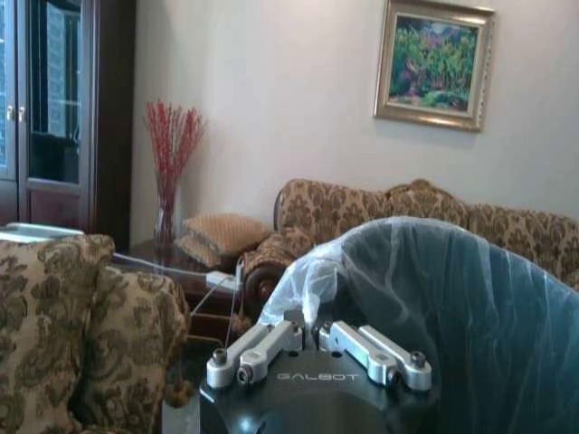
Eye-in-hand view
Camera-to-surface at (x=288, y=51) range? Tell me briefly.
Maybe 2.19 m.

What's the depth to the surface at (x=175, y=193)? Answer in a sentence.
The surface at (x=175, y=193) sits about 2.10 m away.

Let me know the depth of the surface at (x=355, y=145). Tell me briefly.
About 2.24 m from the camera.

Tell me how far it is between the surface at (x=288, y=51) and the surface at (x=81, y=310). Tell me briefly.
Somewhere around 1.88 m.

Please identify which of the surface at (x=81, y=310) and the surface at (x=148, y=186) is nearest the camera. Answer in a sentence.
The surface at (x=81, y=310) is in front.

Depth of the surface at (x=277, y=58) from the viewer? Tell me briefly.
Depth: 2.19 m.

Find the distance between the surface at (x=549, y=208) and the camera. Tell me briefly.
Maybe 2.26 m.

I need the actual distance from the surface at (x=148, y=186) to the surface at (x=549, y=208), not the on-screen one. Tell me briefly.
Approximately 3.09 m.

